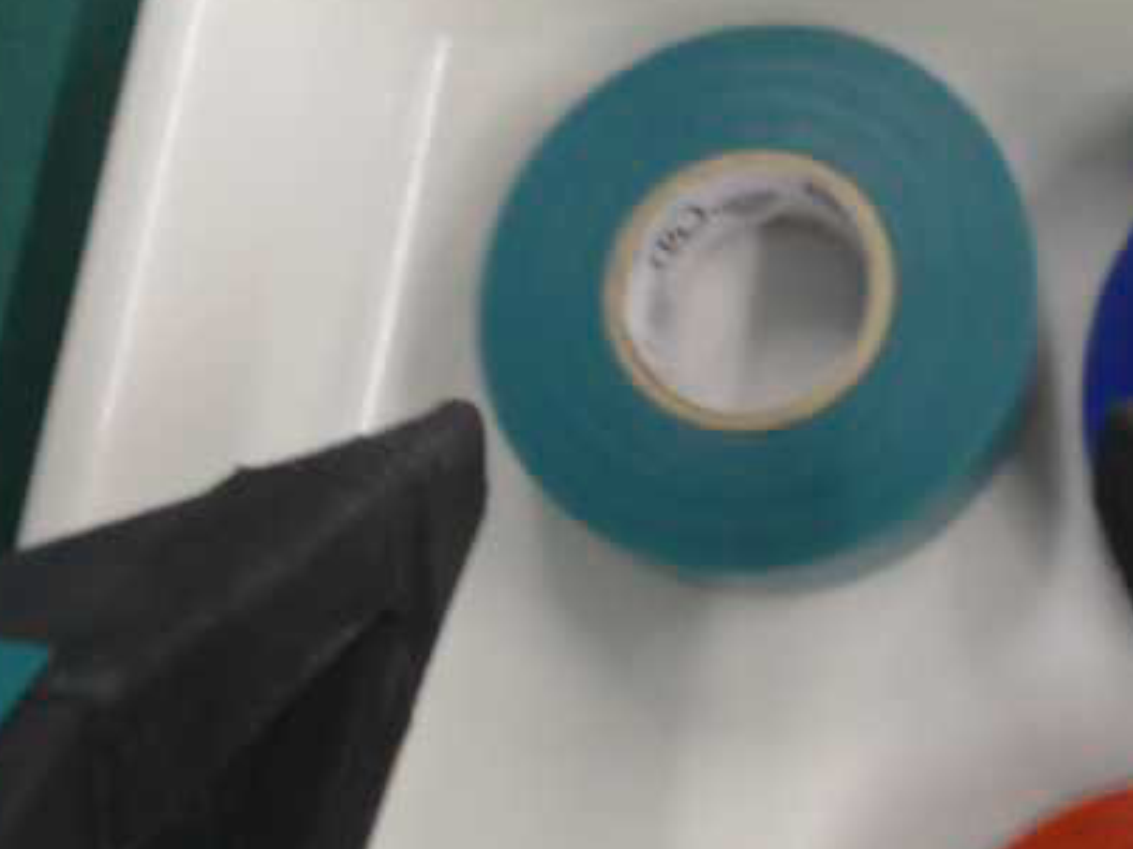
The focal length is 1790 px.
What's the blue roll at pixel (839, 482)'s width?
approx. 2.8 inches
